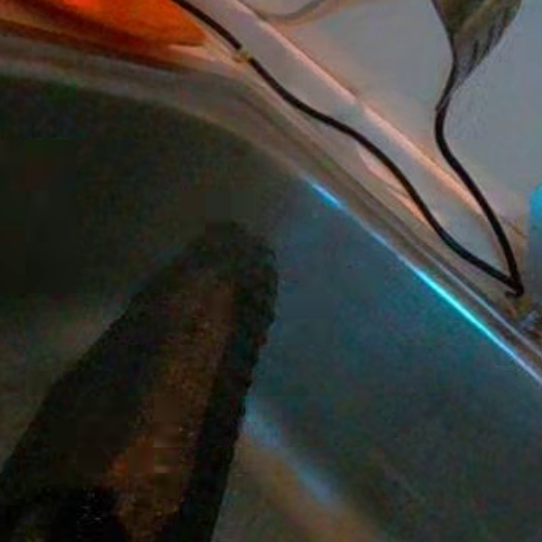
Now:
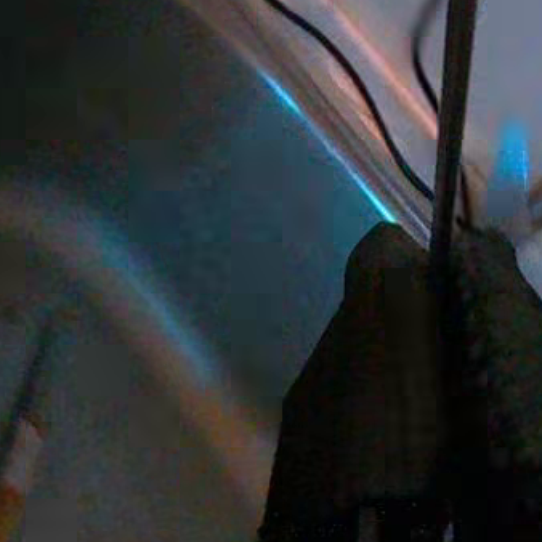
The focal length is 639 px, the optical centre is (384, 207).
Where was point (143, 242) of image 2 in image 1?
hidden
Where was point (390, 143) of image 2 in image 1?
[431, 219]
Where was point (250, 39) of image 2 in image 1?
[291, 151]
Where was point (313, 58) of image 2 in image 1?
[350, 154]
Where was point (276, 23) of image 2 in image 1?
[312, 129]
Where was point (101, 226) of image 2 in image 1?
hidden
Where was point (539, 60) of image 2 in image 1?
out of view
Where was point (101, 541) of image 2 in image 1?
out of view
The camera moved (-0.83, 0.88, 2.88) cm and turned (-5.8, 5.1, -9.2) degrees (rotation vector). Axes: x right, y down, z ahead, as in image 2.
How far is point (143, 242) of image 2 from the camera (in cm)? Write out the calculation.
In image 1: hidden, so can't triangulate
Estimated depth ≈ 38.2 cm
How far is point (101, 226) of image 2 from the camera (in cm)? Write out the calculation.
In image 1: hidden, so can't triangulate
Estimated depth ≈ 37.5 cm
